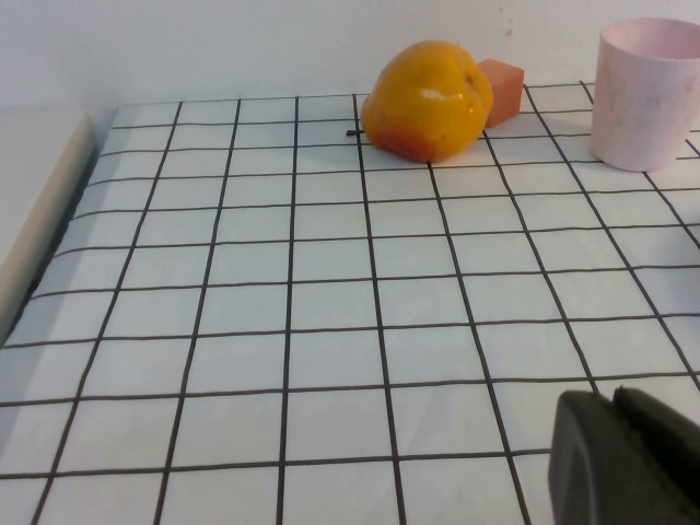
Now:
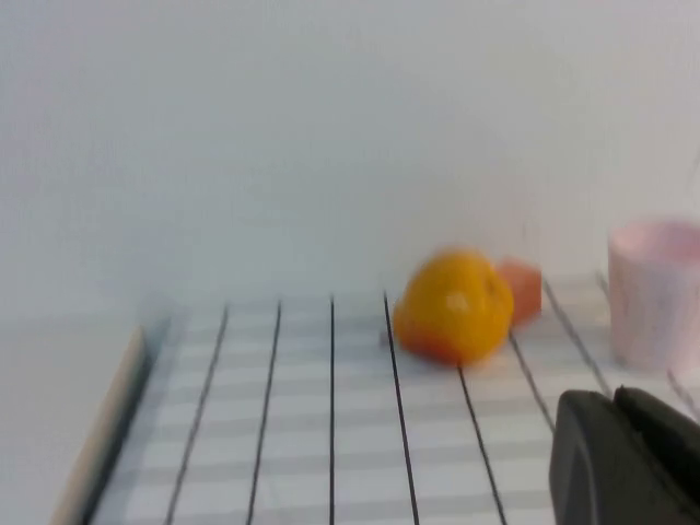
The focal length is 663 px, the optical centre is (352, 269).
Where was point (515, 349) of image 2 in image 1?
[490, 148]
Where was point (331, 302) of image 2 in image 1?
[296, 97]
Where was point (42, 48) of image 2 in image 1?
out of view
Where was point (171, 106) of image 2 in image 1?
out of view
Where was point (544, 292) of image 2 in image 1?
[524, 94]
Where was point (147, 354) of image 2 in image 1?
[93, 146]
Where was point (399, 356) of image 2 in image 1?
[367, 152]
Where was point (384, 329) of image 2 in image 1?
[352, 127]
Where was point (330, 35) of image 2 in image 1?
out of view
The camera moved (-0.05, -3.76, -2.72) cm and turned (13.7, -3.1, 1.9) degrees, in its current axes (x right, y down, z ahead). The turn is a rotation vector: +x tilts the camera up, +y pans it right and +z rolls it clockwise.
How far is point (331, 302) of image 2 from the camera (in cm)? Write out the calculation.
In image 1: (296, 97)
Lens distortion: small
Without the rotation = (296, 97) rotated by (-13.7, 3.1, -1.9) degrees = (330, 261)
Disparity in y = 261 − 302 = -41 px
Pixels from centre = 261 − 269 = -8 px
Depth = (focal length × move down − pixels from centre × move ahead) / disparity = (663 × (-3.76) − (-8) × (-2.72)) / (-41) = (-2492.88 − 21.76) / (-41) = -2514.64 / (-41) = 61.3 cm
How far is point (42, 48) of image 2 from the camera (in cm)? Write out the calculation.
In image 1: out of view, so can't triangulate
Depth ≈ 50.9 cm
